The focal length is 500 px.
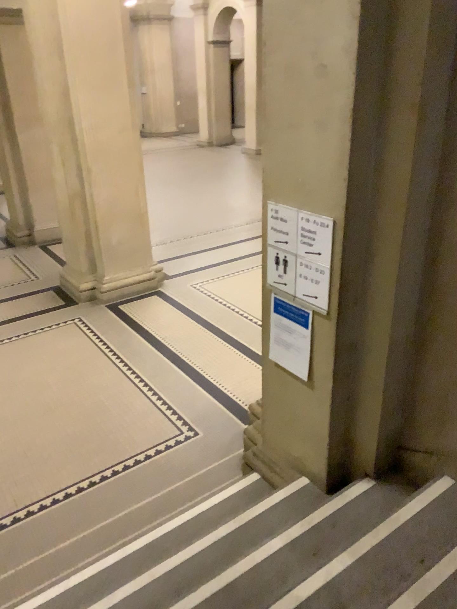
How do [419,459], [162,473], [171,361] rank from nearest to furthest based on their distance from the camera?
[419,459] < [162,473] < [171,361]

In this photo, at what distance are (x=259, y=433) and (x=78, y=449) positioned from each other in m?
1.34

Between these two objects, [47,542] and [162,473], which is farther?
[162,473]

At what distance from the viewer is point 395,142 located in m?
1.97

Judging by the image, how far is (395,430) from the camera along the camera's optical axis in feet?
8.30

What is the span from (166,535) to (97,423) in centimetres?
132

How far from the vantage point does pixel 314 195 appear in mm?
2166

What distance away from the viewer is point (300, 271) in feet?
7.82

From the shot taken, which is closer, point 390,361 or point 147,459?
point 390,361

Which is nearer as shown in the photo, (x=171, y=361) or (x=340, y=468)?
(x=340, y=468)

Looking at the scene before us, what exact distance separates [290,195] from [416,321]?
2.70ft

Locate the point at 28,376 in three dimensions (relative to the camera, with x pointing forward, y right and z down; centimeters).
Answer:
(440, -174, 68)

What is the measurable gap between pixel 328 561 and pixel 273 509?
0.60m

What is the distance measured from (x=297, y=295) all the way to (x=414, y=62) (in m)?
1.10

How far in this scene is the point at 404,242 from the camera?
2.10 m

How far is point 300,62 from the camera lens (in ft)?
6.65

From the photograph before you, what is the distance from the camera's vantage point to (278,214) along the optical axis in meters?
2.40

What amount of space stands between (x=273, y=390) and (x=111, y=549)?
120cm

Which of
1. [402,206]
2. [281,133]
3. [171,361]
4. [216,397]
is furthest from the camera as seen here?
[171,361]

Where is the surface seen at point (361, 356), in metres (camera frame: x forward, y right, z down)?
(2.37, 0.63, 0.28)

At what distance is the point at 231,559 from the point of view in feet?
7.38

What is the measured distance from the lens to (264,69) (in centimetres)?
219

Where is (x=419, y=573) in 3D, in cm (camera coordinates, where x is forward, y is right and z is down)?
(185, 70, 101)
